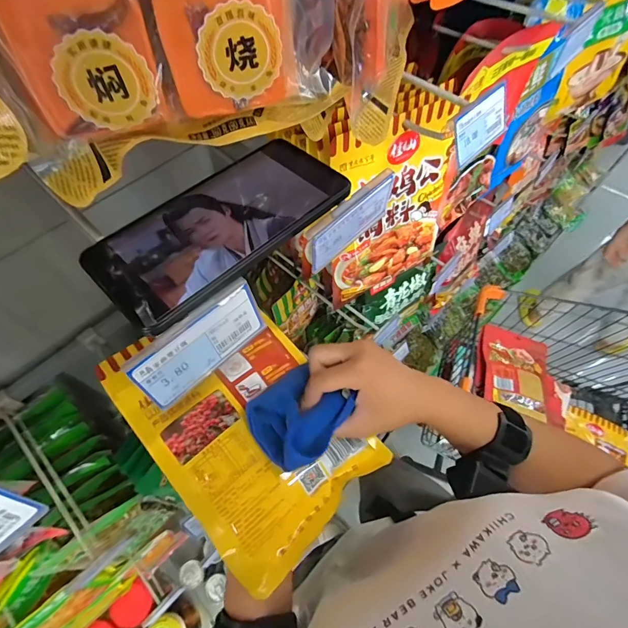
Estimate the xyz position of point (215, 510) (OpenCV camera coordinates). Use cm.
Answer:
(-8.4, 16.5, 31.1)

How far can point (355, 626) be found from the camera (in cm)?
22.6

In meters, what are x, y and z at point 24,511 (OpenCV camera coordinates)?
(-0.134, 0.091, 0.169)

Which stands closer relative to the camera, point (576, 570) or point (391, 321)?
point (576, 570)

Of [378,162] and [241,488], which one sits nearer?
[241,488]

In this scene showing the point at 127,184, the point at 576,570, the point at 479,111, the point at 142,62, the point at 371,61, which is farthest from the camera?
the point at 127,184

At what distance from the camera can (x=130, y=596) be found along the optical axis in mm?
923

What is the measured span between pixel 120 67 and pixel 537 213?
1.82 m

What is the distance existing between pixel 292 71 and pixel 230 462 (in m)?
0.30

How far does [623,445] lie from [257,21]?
1.19 m

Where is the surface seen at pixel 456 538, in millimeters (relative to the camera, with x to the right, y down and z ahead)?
(94, 149, 249)

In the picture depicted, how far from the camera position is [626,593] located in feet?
0.58

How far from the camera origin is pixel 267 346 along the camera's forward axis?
394 millimetres

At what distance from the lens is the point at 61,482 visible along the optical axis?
0.54 metres

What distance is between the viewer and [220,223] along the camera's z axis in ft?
0.76

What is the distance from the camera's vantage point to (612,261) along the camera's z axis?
48.60 inches

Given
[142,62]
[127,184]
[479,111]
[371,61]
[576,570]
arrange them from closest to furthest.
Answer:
[142,62] < [576,570] < [371,61] < [479,111] < [127,184]

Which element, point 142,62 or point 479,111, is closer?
point 142,62

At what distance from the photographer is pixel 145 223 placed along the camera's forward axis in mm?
231

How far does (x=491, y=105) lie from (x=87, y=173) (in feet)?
1.03

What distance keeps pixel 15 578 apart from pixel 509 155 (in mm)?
1002

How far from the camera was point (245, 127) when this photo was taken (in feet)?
0.67

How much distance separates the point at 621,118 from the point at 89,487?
1685 millimetres
